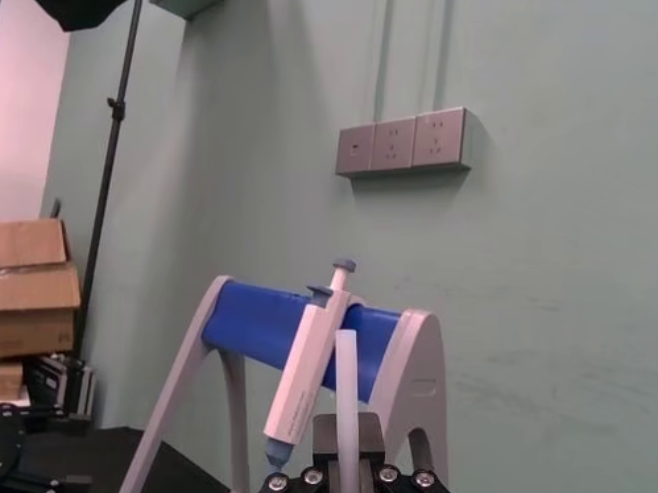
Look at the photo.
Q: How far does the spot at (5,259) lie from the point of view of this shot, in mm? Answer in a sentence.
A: The estimated depth of the spot at (5,259) from the camera is 1655 mm.
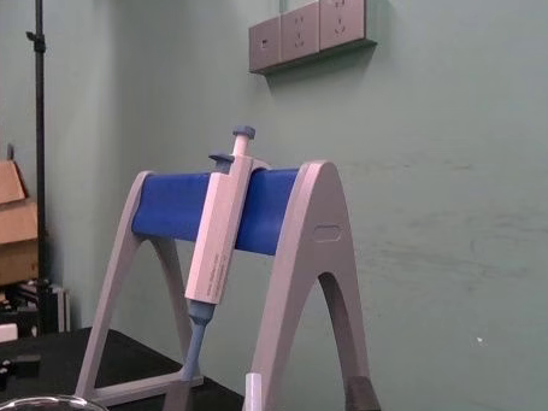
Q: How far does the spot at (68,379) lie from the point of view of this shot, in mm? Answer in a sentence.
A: The estimated depth of the spot at (68,379) from the camera is 593 mm.
